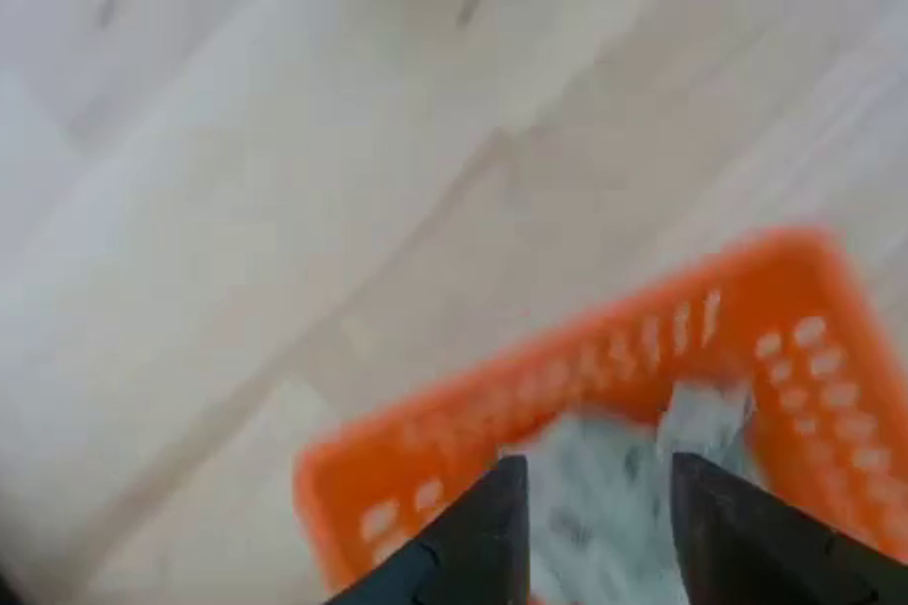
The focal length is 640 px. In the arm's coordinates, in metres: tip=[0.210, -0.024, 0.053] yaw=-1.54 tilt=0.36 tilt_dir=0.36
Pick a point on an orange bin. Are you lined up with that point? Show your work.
Orange bin: pixel (760, 317)
Spot straight below the gripper: (601, 437)
Gap right in the image ≈ 0.036 m
Gap up in the image ≈ 0.029 m
Image right, in the arm's axes = (cos(yaw), sin(yaw)) = (cos(-1.54), sin(-1.54)) = (0.031, -1.000)
Image up, in the arm's axes = (-sin(yaw), cos(yaw)) = (1.000, 0.031)
Move = gap right · image right + gap up · image up = 0.036 · (0.031, -1.000) + 0.029 · (1.000, 0.031) = (0.030, -0.035) m
New position = tip + move = (0.210, -0.024) + (0.030, -0.035) = (0.240, -0.059) m
Length of the move = √(0.030² + (-0.035)²) = 0.046 m
Lined up (within 0.02 m)? 0.046 ≥ 0.02, so no
